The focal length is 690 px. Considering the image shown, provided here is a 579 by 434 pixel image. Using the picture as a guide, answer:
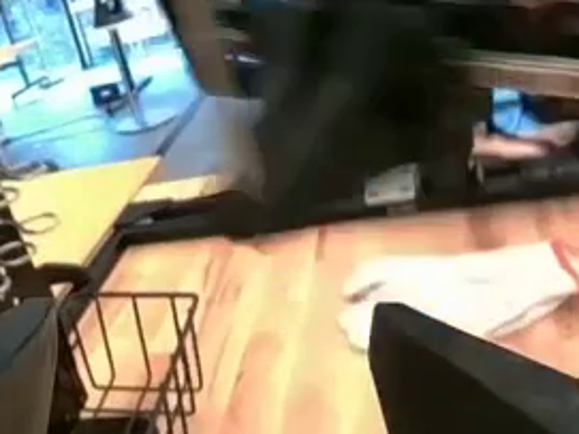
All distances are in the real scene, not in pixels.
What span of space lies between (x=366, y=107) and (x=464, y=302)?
1.269 feet

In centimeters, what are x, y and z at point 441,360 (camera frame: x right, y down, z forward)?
(1.8, 1.7, 8.8)

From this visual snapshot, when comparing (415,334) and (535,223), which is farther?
(535,223)

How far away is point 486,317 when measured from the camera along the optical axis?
1.827 ft

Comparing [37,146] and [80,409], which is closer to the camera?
[80,409]

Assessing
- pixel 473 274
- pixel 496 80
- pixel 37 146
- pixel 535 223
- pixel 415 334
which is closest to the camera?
pixel 415 334

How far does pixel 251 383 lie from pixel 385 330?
0.465 m

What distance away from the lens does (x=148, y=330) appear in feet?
2.124

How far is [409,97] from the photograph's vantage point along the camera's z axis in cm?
21.8

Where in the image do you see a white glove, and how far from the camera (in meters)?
[462,291], 0.585 meters

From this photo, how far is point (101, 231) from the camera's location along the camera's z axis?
896 mm

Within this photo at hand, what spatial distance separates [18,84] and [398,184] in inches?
160.96

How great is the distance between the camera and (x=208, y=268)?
73.3 centimetres

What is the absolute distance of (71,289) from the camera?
0.712 metres

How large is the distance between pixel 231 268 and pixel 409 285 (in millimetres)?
197

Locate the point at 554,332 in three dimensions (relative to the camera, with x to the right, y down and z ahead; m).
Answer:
(0.186, 0.083, 0.545)

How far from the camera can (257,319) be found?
63.0cm

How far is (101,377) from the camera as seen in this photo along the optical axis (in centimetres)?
59.1
